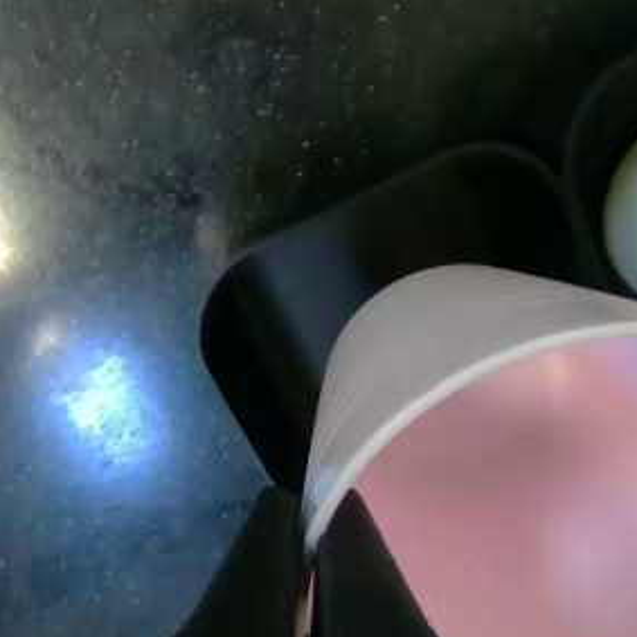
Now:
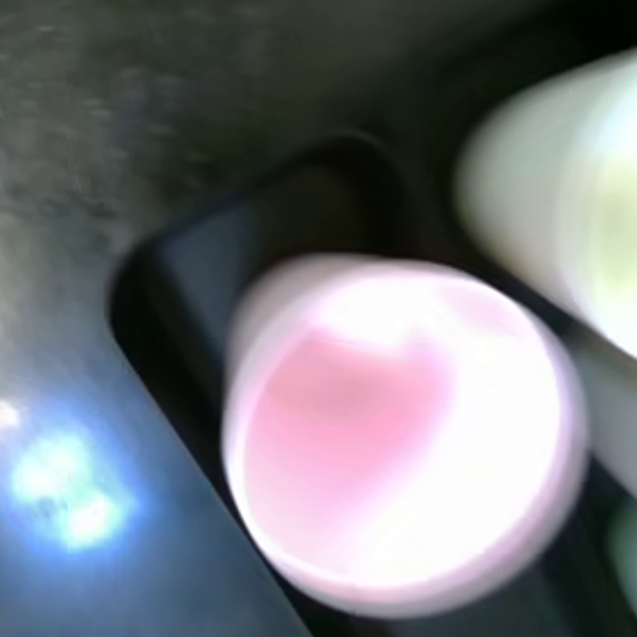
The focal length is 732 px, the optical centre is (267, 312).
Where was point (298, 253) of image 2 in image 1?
[405, 262]
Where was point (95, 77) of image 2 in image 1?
[196, 47]
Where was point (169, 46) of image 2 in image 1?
[285, 15]
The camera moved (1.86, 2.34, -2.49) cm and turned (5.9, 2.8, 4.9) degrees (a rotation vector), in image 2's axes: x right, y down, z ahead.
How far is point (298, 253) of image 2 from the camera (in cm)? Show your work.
In image 1: (405, 262)
Lens distortion: small
Corrected for the turn = (405, 262) rotated by (-5.9, -2.8, -4.9) degrees = (366, 328)
Shift in y = 328 - 253 = 75 px
Pixels from centre = 328 - 312 = 16 px
Depth = (focal length * move down - pixels from centre * move ahead) / shift = (732 * 2.34 - 16 * (-2.49)) / 75 = (1712.88 - (-39.84)) / 75 = 1752.72 / 75 = 23.4 cm
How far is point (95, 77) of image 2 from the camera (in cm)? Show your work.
In image 1: (196, 47)
Lens distortion: small
Corrected for the turn = (196, 47) rotated by (-5.9, -2.8, -4.9) degrees = (144, 136)
Shift in y = 136 - 77 = 59 px
Pixels from centre = 136 - 312 = -176 px
Depth = (focal length * move down - pixels from centre * move ahead) / shift = (732 * 2.34 - (-176) * (-2.49)) / 59 = (1712.88 - 438.24) / 59 = 1274.64 / 59 = 21.6 cm
